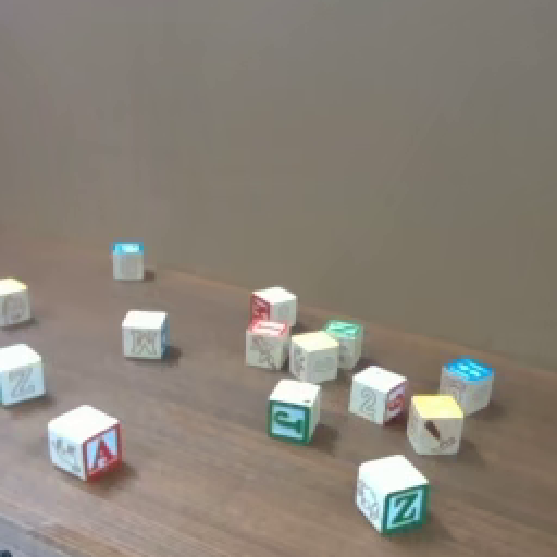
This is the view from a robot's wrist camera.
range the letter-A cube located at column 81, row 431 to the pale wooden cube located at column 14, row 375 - 4 inches
